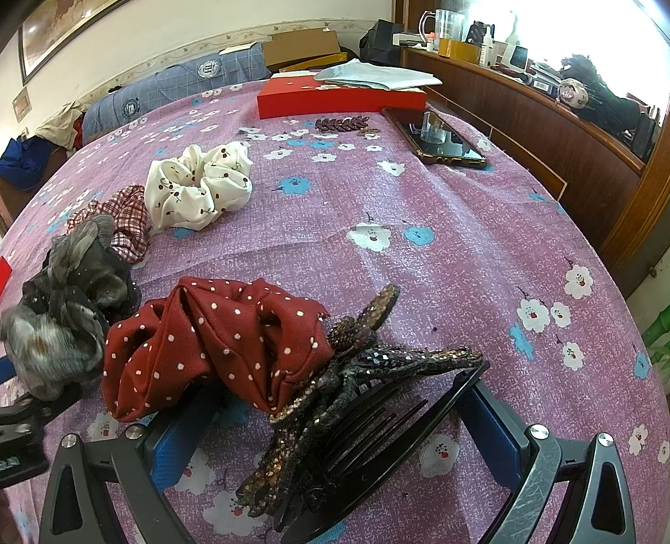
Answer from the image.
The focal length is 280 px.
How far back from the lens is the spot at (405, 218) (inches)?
The depth is 7.0 in.
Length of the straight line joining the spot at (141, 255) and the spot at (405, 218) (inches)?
Close to 7.4 in.
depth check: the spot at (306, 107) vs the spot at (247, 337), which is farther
The spot at (306, 107), it's more distant.
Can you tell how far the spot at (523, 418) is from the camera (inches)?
3.6 in, roughly.
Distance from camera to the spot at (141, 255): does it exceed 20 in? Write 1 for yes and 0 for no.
0
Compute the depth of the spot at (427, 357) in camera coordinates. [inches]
Estimated at 3.3 in.
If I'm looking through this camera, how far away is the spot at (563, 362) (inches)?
Maybe 4.2 in.
